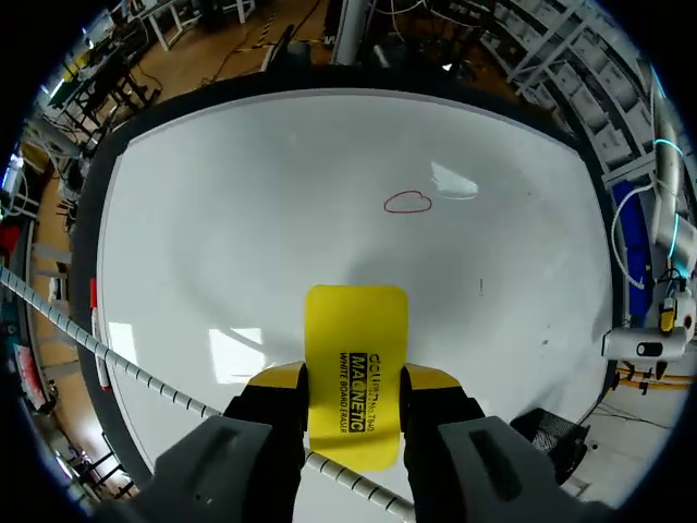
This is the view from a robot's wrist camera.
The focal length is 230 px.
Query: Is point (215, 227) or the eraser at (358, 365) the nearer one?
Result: the eraser at (358, 365)
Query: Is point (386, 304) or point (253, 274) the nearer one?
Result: point (386, 304)
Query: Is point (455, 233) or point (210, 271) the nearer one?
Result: point (210, 271)
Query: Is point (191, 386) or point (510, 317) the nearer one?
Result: point (191, 386)
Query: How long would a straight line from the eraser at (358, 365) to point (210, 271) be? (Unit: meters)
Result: 0.157 meters
